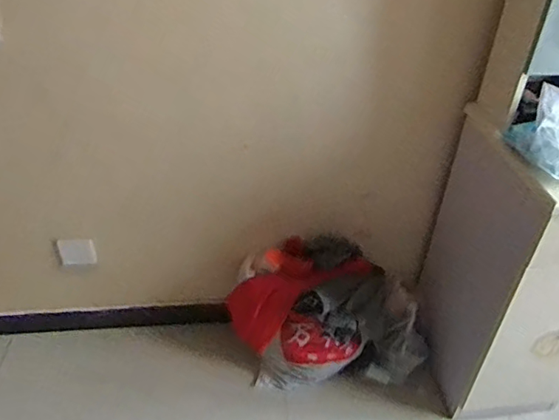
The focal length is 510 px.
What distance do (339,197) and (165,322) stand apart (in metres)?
0.708

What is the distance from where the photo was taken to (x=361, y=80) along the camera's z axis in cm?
135.0

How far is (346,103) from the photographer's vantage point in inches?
55.03

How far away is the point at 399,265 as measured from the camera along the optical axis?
1459 mm

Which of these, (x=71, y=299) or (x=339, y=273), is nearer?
(x=339, y=273)

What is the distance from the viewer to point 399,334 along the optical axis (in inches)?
54.79

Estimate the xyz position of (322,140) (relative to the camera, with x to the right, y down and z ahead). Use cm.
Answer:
(12.4, -20.0, 146.3)

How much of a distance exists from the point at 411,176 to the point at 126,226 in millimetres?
866

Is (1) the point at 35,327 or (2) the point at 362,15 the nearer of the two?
(2) the point at 362,15

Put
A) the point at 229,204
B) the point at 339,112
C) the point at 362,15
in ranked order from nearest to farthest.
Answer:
the point at 362,15
the point at 339,112
the point at 229,204

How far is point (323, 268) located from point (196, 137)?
0.530m

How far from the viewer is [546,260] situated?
1.034 metres

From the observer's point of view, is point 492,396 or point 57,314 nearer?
point 492,396

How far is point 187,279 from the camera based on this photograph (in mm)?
1665

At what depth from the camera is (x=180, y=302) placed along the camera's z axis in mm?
1677

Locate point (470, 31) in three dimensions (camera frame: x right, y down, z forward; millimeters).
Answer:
(448, -417, 1175)

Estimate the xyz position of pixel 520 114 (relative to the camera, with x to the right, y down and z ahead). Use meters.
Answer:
(0.512, -0.203, 1.062)

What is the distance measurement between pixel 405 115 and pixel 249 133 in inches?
17.70

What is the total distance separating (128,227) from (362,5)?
93.2 centimetres

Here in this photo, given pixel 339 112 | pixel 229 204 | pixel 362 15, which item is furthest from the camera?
pixel 229 204

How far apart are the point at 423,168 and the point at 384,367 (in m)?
0.586

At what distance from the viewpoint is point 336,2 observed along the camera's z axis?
50.31 inches

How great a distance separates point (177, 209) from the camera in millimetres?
1583
